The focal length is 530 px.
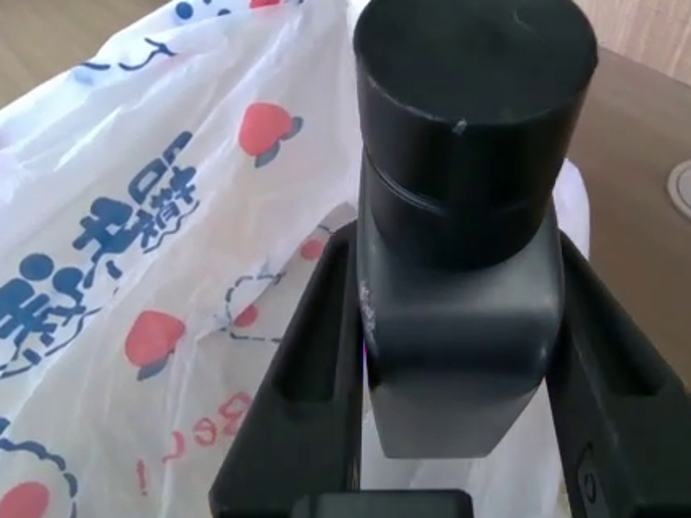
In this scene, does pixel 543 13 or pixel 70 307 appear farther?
pixel 70 307

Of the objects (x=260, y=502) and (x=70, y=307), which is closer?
(x=260, y=502)

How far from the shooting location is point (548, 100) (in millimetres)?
60

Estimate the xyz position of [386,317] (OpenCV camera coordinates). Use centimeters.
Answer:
(0.7, 1.0, 8.9)

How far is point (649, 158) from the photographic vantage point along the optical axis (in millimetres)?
296

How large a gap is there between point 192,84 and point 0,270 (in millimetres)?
88

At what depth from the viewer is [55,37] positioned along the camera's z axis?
1.443ft

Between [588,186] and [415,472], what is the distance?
0.630 ft

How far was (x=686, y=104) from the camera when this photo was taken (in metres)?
0.323

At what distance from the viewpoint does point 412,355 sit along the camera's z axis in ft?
0.303

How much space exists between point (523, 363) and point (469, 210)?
0.116 ft

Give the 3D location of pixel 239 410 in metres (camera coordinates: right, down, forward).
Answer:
(-0.045, 0.065, 0.229)

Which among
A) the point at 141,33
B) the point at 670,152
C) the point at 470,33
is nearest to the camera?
the point at 470,33

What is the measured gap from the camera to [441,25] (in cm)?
6.8

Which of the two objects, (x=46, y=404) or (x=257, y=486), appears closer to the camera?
(x=257, y=486)

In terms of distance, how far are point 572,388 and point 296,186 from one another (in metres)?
0.196

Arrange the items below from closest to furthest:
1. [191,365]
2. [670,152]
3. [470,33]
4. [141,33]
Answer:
[470,33]
[141,33]
[191,365]
[670,152]

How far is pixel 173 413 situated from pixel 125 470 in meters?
0.027

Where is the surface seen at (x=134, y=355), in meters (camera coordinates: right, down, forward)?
(-0.091, 0.042, 0.234)

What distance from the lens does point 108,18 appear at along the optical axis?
45.6cm

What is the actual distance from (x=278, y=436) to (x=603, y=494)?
0.048 meters

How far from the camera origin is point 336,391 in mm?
84

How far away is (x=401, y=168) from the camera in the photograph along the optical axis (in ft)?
0.232
